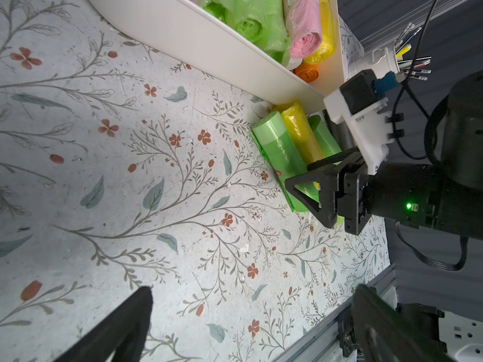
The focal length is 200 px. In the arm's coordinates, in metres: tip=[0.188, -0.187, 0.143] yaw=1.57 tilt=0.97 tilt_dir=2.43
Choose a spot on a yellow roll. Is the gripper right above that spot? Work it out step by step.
Yellow roll: pixel (326, 49)
Going straight down, the gripper lands at: (155, 262)
Error right in the picture ~ 0.199 m
Error up in the picture ~ 0.278 m
Picture right, in the arm's axes = (cos(yaw), sin(yaw)) = (cos(1.57), sin(1.57)) = (0.001, 1.000)
Picture up, in the arm's axes = (-sin(yaw), cos(yaw)) = (-1.000, 0.001)
Move = error right * picture right + error up * picture up = 0.199 * (0.001, 1.000) + 0.278 * (-1.000, 0.001) = (-0.278, 0.199) m
New position = tip + move = (0.188, -0.187) + (-0.278, 0.199) = (-0.090, 0.012) m
Distance to move = sqrt((-0.278)**2 + 0.199**2) = 0.342 m
Lined up (within 0.02 m)? 0.342 >= 0.02, so no
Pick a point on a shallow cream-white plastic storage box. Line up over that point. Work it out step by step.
Shallow cream-white plastic storage box: pixel (171, 25)
Going straight down, the gripper lands at: (155, 262)
Error right in the picture ~ -0.021 m, after correcting for the viewing angle (in raw pixels, the point is right of the landing spot)
Error up in the picture ~ 0.186 m
Picture right, in the arm's axes = (cos(yaw), sin(yaw)) = (cos(1.57), sin(1.57)) = (0.001, 1.000)
Picture up, in the arm's axes = (-sin(yaw), cos(yaw)) = (-1.000, 0.001)
Move = error right * picture right + error up * picture up = -0.021 * (0.001, 1.000) + 0.186 * (-1.000, 0.001) = (-0.186, -0.021) m
New position = tip + move = (0.188, -0.187) + (-0.186, -0.021) = (0.002, -0.208) m
Distance to move = sqrt((-0.186)**2 + (-0.021)**2) = 0.187 m
Lined up before the move (within 0.02 m)? 0.187 >= 0.02, so no
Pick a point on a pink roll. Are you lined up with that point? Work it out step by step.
Pink roll: pixel (302, 14)
Going straight down, the gripper lands at: (155, 262)
Error right in the picture ~ 0.131 m
Error up in the picture ~ 0.286 m
Picture right, in the arm's axes = (cos(yaw), sin(yaw)) = (cos(1.57), sin(1.57)) = (0.001, 1.000)
Picture up, in the arm's axes = (-sin(yaw), cos(yaw)) = (-1.000, 0.001)
Move = error right * picture right + error up * picture up = 0.131 * (0.001, 1.000) + 0.286 * (-1.000, 0.001) = (-0.286, 0.131) m
New position = tip + move = (0.188, -0.187) + (-0.286, 0.131) = (-0.098, -0.056) m
Distance to move = sqrt((-0.286)**2 + 0.131**2) = 0.315 m
Lined up (within 0.02 m)? 0.315 >= 0.02, so no
